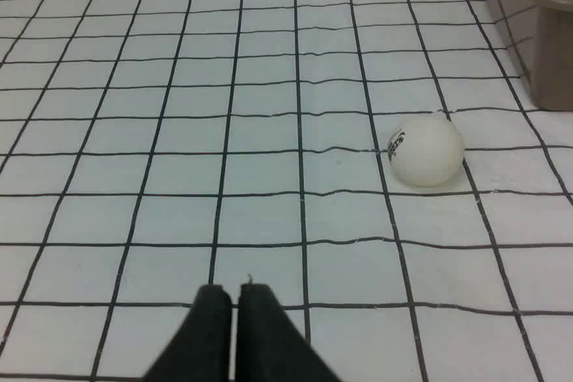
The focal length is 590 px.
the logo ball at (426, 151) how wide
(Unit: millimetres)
40
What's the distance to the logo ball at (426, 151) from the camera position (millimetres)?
315
